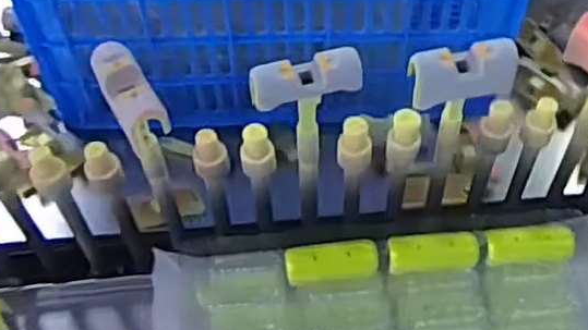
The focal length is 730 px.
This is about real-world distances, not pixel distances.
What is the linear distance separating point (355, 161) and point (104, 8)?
0.287 m

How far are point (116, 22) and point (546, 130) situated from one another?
40.3 centimetres

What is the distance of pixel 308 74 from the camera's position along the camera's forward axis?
1.676 ft

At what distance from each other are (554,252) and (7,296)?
474 mm

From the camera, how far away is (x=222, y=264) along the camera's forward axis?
2.021 feet

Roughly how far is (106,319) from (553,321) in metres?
0.394

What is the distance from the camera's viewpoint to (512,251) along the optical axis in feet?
2.022

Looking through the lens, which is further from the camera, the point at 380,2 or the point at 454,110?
the point at 380,2

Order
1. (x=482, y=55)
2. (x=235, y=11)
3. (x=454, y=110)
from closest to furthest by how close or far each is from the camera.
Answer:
(x=482, y=55)
(x=454, y=110)
(x=235, y=11)

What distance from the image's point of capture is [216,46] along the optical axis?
737 mm

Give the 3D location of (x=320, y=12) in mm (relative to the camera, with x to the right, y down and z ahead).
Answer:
(26, -144, 695)

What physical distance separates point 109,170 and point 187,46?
0.221m

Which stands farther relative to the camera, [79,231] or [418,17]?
[418,17]

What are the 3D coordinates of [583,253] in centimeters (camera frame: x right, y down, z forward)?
(26.3, 8.0, 63.8)

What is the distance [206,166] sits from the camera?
569 millimetres

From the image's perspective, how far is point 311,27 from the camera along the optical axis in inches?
27.92

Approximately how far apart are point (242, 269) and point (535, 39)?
18.10 inches

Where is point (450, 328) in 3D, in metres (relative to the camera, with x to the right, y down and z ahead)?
(0.132, 0.139, 0.603)

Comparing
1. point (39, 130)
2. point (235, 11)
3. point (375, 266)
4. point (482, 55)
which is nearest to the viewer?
point (482, 55)

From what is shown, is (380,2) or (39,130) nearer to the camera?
(380,2)

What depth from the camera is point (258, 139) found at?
558mm

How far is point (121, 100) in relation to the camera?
488mm

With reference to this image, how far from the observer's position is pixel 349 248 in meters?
0.608
